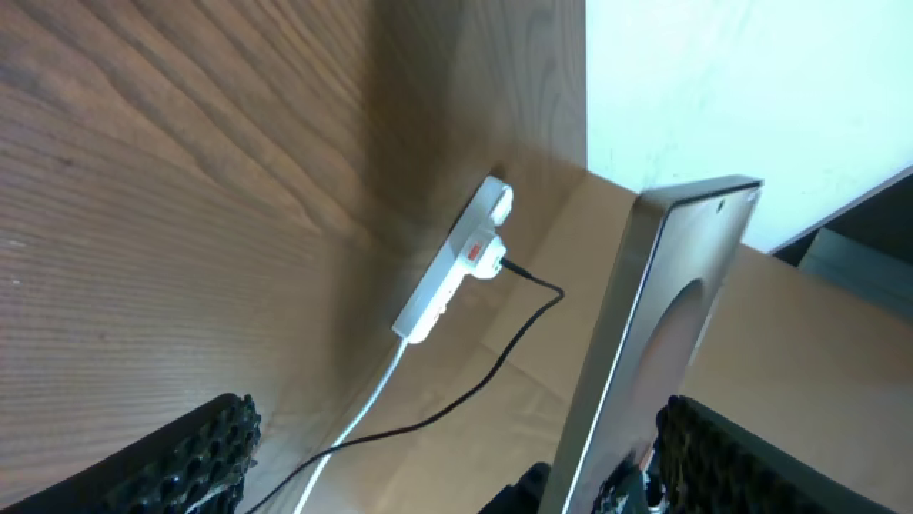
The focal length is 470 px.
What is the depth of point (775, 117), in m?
0.497
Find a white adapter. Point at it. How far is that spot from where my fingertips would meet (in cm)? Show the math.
Where the fingertips would meet: at (455, 421), depth ≈ 9.5 cm
White adapter: at (471, 254), depth ≈ 49.5 cm
Forward = object depth - fingertip depth = 49.5 - 9.5 = 40.0 cm
Right of the fingertips ≈ 1.3 cm
Down from the fingertips ≈ -3.6 cm
Distance = √(forward² + right² + down²) = √(40.0² + 1.3² + (-3.6)²) = 40.2 cm
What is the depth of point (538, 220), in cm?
81.8
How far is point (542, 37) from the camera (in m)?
0.463
